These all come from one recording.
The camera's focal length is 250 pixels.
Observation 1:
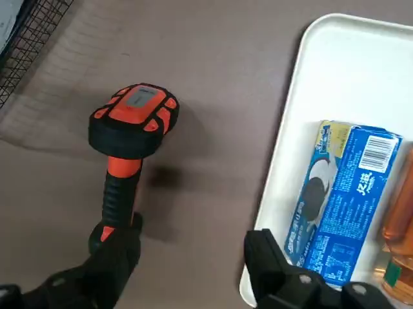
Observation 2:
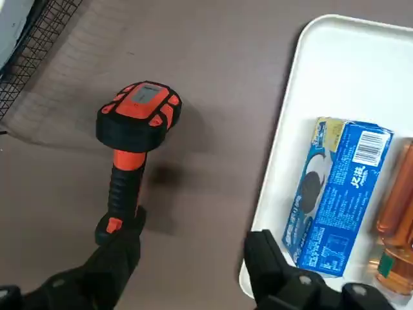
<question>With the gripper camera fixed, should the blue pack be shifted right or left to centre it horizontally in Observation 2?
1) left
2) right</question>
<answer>1</answer>
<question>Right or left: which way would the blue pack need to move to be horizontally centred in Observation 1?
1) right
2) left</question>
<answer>2</answer>
